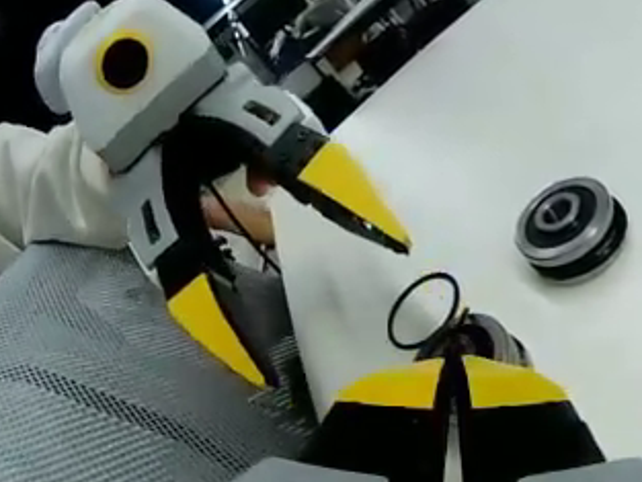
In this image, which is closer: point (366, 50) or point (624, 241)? Point (624, 241)
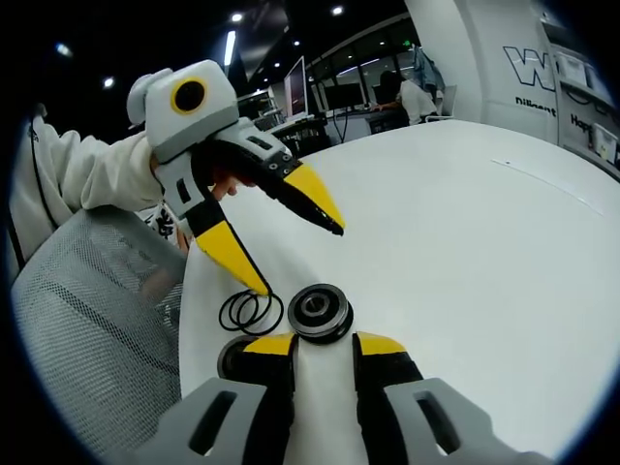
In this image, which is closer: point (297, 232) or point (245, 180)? Point (245, 180)
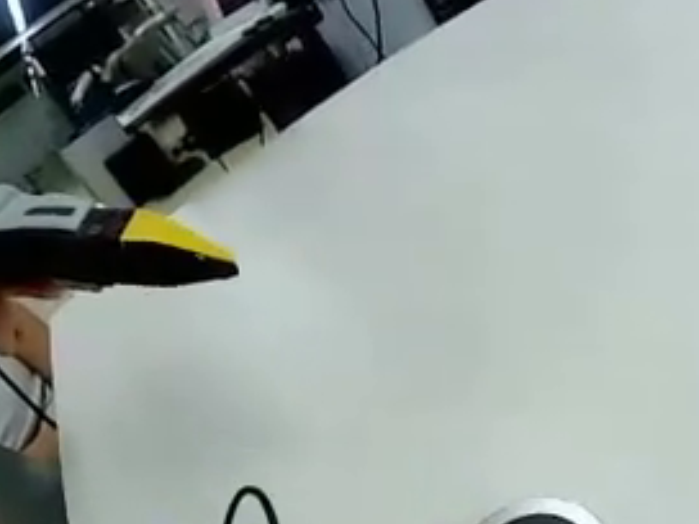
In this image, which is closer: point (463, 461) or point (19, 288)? Point (463, 461)
